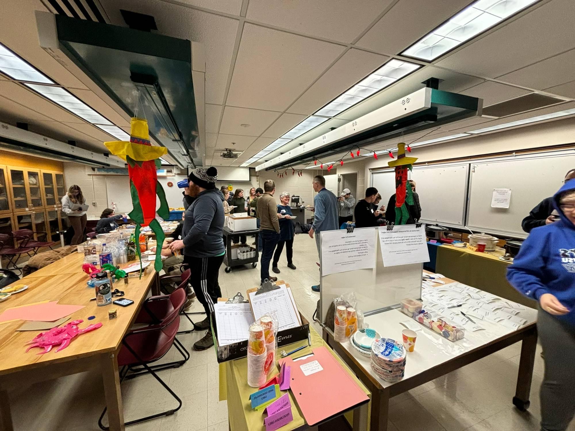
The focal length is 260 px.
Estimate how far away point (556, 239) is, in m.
1.359
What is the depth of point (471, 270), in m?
2.851
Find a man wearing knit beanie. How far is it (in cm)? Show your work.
Pixel: (204, 244)
Edge pixels: (202, 168), (204, 349)
Size in the image = sqrt((204 - 202)^2 + (349 - 168)^2) = 181 px
Actual size: about 152.2 cm
Distance from the camera = focal length * actual size / size in the image = 260 * 152.2 / 181 = 218.6 cm
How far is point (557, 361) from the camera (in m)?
1.355
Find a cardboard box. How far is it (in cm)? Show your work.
Pixel: (243, 346)
Edge pixels: (215, 348), (308, 331)
Size in the image = sqrt((308 - 215)^2 + (348 - 331)^2) = 95 px
Actual size: about 44.3 cm
Distance from the camera = focal length * actual size / size in the image = 260 * 44.3 / 95 = 121.2 cm
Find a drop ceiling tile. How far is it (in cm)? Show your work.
Pixel: (276, 67)
Edge pixels: (229, 88), (343, 46)
Size in the image = sqrt((343 - 229)^2 + (88 - 46)^2) = 121 px
Actual size: about 86.9 cm
Distance from the camera = focal length * actual size / size in the image = 260 * 86.9 / 121 = 186.7 cm
